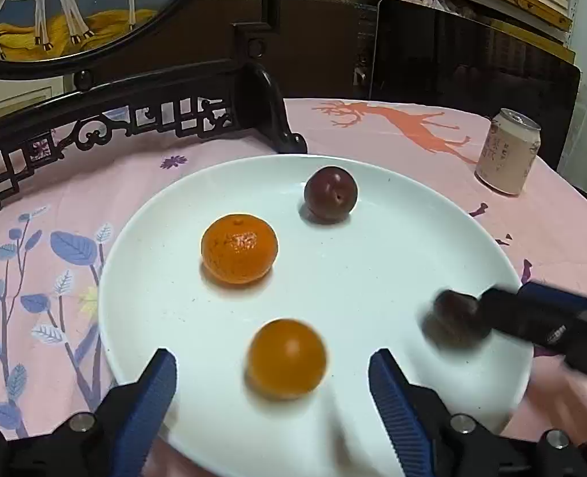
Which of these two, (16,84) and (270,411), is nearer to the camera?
(270,411)

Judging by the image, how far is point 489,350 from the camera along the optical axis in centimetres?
17.6

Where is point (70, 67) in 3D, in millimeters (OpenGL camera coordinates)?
(-184, 149, -227)

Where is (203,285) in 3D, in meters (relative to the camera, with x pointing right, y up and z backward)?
(-0.055, -0.029, -0.208)

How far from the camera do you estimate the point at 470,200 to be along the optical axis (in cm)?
33.4

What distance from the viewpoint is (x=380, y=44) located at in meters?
0.899

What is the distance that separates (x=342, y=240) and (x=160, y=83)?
22.1 cm

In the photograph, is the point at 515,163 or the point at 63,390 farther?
the point at 515,163

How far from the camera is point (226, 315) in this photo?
0.195 m

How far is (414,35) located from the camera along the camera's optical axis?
88.5 cm

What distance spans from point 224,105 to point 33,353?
29.8 centimetres

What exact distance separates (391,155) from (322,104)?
0.155 metres

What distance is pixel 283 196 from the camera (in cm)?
27.8

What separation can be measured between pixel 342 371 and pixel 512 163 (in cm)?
31.5

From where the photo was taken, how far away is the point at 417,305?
0.216 m

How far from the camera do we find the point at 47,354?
15.9cm

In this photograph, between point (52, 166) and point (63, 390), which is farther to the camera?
point (52, 166)
